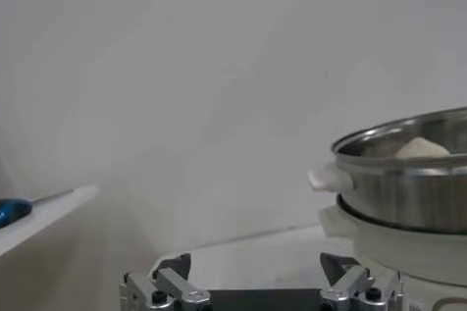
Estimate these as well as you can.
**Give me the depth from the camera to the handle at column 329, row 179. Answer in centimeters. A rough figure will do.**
roughly 39 cm

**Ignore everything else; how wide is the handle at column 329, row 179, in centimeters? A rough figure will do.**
roughly 5 cm

